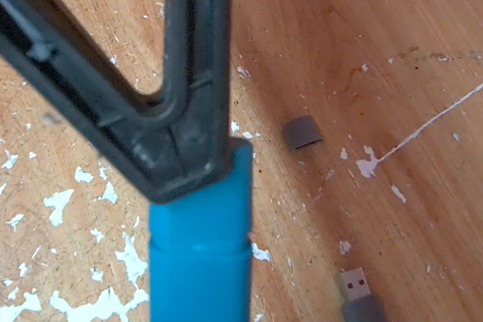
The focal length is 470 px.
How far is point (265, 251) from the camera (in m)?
0.236
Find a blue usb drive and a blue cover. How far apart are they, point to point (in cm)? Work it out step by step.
Blue usb drive: pixel (200, 302), depth: about 9.0 cm
Blue cover: pixel (208, 194), depth: about 8.9 cm
Gap in the image plane: about 2.0 cm
Depth gap = 9.0 - 8.9 = 0.1 cm
Straight-line distance = sqrt(gap in the image plane^2 + depth gap^2) = sqrt(2.0^2 + 0.1^2) = 2.0 cm
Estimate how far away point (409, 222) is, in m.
0.252
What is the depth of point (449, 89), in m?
0.291
